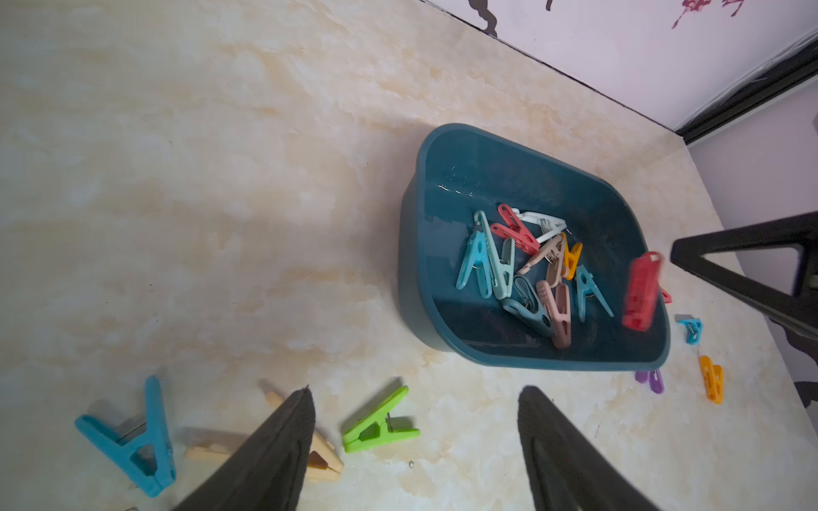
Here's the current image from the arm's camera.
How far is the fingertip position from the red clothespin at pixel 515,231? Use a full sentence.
The distance separating the red clothespin at pixel 515,231 from the fingertips is 22.9 cm.
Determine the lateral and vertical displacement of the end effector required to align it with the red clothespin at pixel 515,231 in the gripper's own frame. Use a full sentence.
The alignment correction needed for the red clothespin at pixel 515,231 in the gripper's own frame is 10.6 cm to the right and 2.9 cm down.
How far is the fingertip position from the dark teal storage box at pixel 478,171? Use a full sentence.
The distance separating the dark teal storage box at pixel 478,171 from the fingertips is 20.9 cm.
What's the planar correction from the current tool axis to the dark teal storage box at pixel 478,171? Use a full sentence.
The sideways and vertical offset from the gripper's axis to the dark teal storage box at pixel 478,171 is 6.2 cm to the right and 2.8 cm up.
